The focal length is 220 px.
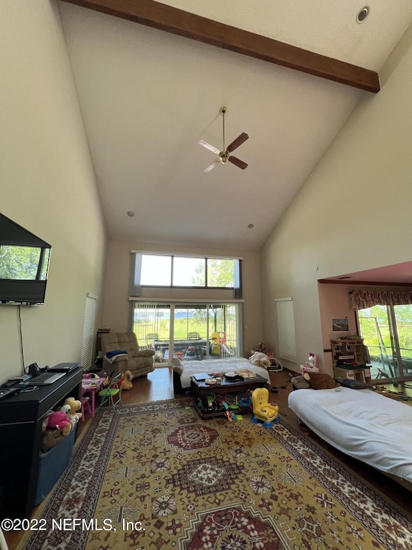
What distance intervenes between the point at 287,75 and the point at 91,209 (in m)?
4.17

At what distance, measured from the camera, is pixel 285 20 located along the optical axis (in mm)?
2934

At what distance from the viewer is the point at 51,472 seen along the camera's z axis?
1.89m

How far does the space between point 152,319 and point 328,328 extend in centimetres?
456

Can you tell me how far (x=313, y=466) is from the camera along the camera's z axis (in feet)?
7.28

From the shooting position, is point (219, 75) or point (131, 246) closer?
point (219, 75)

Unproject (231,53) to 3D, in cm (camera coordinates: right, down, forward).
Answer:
(37, -325, 318)

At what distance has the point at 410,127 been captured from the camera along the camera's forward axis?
3.12 meters

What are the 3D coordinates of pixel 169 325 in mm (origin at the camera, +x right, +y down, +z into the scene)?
(-1077, 1486, 6418)

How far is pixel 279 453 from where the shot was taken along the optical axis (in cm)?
240

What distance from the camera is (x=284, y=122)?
4.07 m

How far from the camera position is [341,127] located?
436cm

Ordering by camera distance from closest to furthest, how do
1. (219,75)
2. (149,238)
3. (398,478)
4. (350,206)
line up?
(398,478) < (219,75) < (350,206) < (149,238)

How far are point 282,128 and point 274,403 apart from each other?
500cm

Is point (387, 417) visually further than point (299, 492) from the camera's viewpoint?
Yes

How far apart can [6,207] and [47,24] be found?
2.18 metres

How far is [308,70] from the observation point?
3.21 metres

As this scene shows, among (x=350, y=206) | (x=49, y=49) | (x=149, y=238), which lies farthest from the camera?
(x=149, y=238)

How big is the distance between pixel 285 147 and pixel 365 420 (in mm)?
4724

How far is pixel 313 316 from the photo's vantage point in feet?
16.4

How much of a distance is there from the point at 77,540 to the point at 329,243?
17.2ft

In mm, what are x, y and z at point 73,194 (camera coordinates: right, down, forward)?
(-2028, -1234, 3324)

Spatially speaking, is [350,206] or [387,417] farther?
[350,206]
